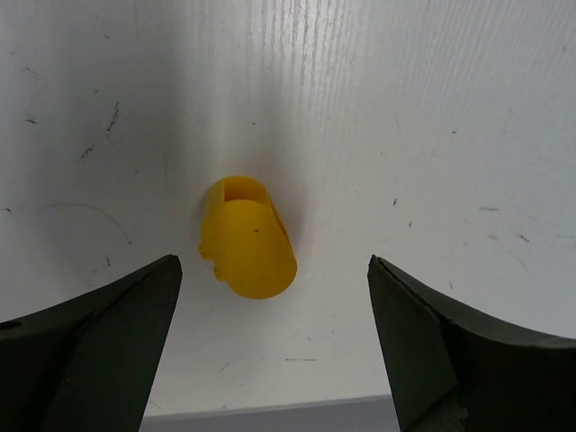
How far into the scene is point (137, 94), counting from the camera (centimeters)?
I'd estimate 16.6 centimeters.
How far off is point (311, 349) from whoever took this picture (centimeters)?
That's 27.7 centimeters.
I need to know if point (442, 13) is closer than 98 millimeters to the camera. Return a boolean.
False
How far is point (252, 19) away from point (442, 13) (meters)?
I'd say 0.093 meters.
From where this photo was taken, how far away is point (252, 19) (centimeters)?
Around 15.8 centimeters.
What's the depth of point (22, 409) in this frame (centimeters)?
Approximately 6.4 centimeters.
